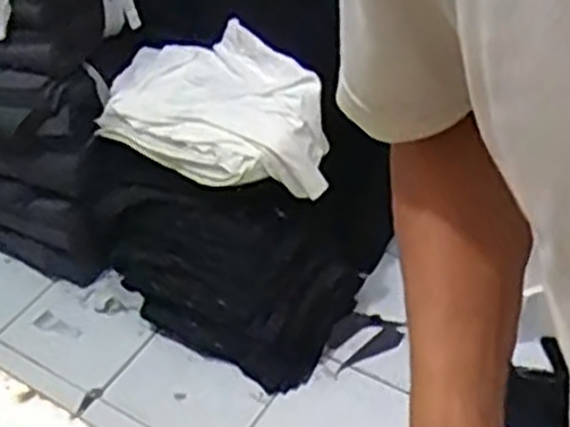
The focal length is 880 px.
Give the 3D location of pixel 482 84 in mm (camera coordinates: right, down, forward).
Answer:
(71, -47, 320)

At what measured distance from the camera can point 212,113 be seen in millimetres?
1610

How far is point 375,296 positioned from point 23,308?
739 mm

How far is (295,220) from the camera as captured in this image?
1.65 metres

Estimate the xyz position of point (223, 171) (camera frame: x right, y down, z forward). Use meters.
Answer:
(-0.105, -0.072, 1.511)

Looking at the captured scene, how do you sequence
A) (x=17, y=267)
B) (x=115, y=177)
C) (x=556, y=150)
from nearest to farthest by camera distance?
(x=556, y=150)
(x=115, y=177)
(x=17, y=267)

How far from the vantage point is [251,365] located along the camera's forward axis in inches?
64.85

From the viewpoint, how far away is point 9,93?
1.66 m

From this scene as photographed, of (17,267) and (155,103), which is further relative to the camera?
(17,267)

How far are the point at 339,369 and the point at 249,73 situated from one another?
0.58 m

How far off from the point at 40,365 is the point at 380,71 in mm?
1458

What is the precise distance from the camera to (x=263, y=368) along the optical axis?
1.64 meters

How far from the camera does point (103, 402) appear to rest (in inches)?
65.20

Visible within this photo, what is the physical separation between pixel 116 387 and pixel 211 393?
0.20 meters

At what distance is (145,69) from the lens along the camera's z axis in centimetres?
173.8

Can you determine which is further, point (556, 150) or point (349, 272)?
point (349, 272)

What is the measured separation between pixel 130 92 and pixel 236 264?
411 millimetres

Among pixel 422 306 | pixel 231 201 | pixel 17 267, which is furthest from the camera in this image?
pixel 17 267

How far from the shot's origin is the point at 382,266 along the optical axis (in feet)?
5.99

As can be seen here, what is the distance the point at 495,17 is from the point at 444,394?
21.1cm

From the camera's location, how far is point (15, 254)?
6.522ft

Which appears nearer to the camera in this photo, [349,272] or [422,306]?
[422,306]

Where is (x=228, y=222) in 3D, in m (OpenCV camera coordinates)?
(-0.101, 0.016, 1.572)
